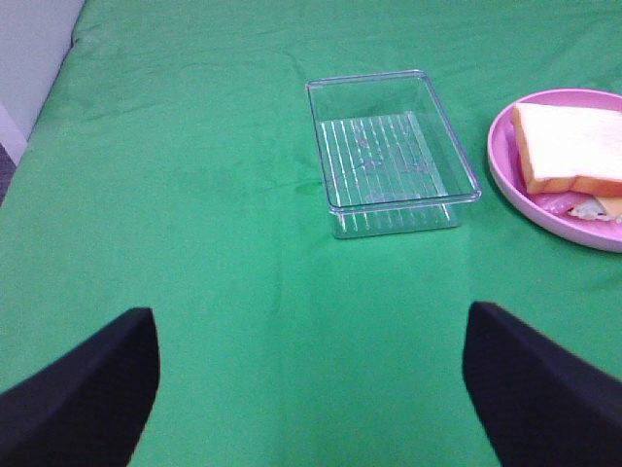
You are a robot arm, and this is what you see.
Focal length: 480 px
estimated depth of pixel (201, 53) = 653 millimetres
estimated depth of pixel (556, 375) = 84 millimetres
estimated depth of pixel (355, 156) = 514 millimetres
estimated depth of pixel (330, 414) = 344 millimetres
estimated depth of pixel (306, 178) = 495 millimetres
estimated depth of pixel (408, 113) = 557 millimetres
